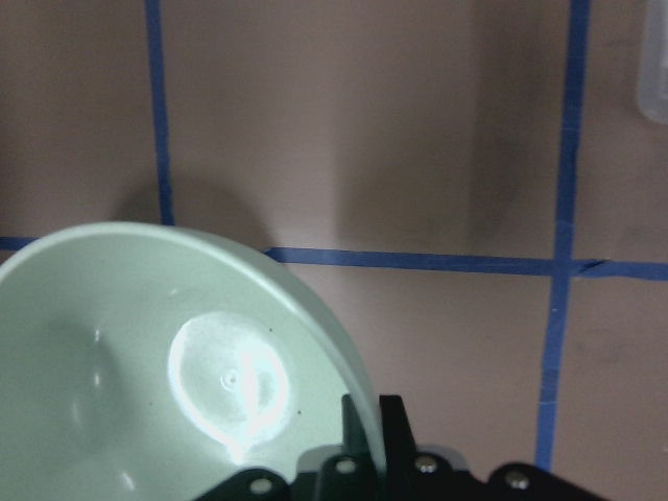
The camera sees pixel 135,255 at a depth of 0.167 metres.
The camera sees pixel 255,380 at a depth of 0.205 metres.
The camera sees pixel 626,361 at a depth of 0.277 metres.
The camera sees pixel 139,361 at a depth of 0.202 metres.
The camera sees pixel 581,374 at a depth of 0.284 metres.
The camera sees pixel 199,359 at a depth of 0.207 metres.
